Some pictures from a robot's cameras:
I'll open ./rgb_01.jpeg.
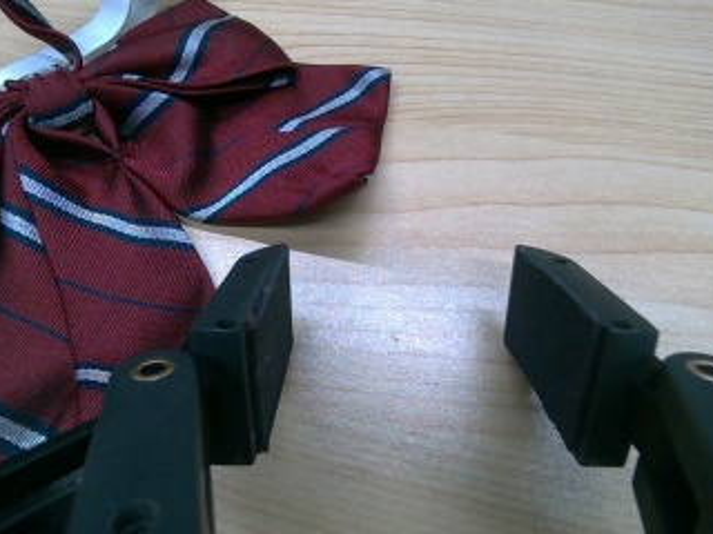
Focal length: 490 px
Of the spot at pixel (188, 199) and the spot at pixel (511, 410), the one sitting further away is the spot at pixel (188, 199).
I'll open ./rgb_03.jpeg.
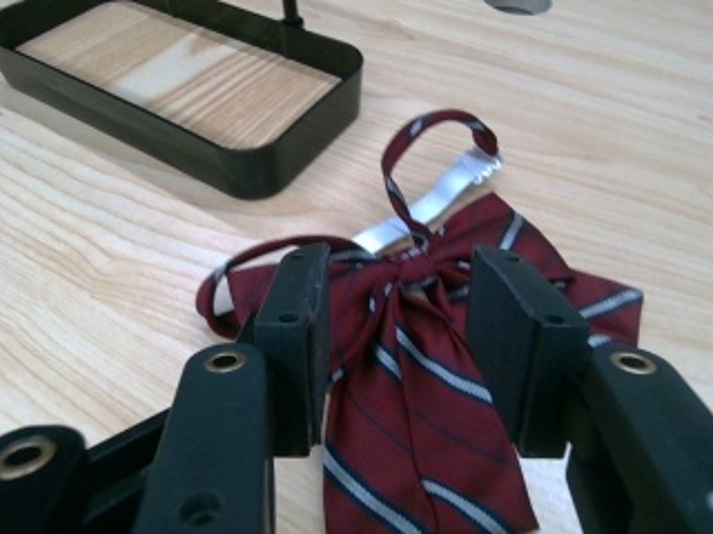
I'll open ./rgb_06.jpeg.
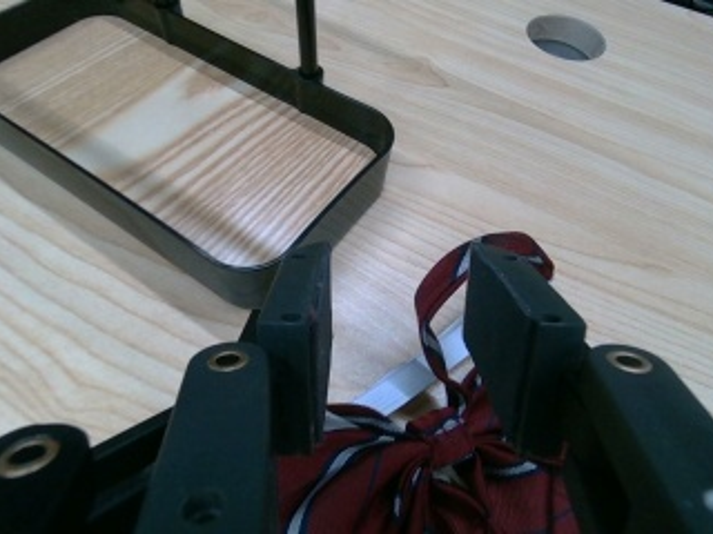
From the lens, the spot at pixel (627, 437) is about 56 mm away.
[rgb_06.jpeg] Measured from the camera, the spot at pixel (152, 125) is 225 mm away.
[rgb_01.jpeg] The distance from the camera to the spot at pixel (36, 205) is 113 mm.
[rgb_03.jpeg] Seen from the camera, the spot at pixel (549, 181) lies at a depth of 235 mm.
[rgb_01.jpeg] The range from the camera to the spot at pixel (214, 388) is 69 mm.
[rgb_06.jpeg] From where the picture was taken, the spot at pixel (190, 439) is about 56 mm away.
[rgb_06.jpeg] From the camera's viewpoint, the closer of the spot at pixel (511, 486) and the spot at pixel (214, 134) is the spot at pixel (511, 486).
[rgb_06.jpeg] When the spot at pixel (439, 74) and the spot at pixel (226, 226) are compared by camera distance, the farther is the spot at pixel (439, 74).
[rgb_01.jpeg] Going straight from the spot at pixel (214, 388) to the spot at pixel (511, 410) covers 65 mm.
